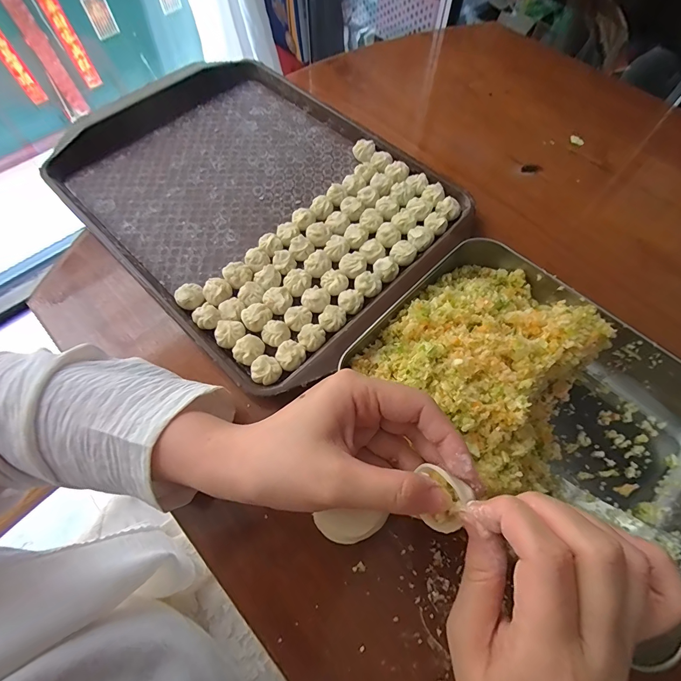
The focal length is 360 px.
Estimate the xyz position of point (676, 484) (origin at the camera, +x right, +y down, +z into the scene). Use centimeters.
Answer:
(25.0, 10.7, 26.4)

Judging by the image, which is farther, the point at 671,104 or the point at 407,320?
the point at 671,104

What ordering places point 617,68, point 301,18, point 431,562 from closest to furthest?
point 431,562 < point 617,68 < point 301,18

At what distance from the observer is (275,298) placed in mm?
316

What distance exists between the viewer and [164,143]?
42.6 centimetres

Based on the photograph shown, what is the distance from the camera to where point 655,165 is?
1.397 feet

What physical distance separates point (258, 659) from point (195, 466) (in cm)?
36.1

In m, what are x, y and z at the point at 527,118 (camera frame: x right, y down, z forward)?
(0.243, -0.287, 0.462)

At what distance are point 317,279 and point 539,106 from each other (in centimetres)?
41.0

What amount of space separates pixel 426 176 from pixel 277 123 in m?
0.21

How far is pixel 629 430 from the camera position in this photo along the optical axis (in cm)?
28.7

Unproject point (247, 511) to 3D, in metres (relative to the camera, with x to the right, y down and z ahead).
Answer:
(-0.070, 0.128, 0.267)

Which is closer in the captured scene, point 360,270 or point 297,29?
point 360,270

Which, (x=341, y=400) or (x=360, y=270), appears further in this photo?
(x=360, y=270)

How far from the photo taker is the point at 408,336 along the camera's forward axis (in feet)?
0.90

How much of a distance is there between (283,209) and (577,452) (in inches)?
13.91

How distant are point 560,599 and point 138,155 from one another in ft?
1.75

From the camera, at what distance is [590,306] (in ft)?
0.93

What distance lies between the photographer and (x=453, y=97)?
468mm

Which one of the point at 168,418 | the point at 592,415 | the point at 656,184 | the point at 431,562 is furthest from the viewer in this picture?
the point at 656,184

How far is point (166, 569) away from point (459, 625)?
329mm

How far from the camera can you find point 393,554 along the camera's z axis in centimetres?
25.1

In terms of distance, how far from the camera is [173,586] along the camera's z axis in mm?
399
